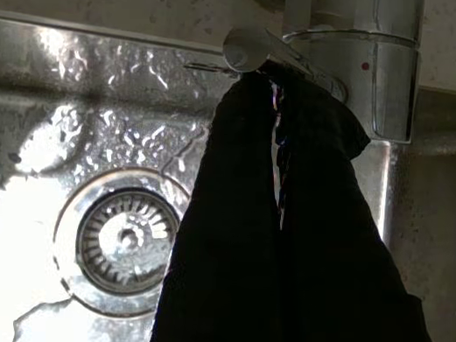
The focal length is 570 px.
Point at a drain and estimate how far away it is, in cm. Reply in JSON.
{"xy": [118, 223], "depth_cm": 41.9}
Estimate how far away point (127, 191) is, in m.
0.42
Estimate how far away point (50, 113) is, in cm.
40.3
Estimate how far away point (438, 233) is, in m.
0.43
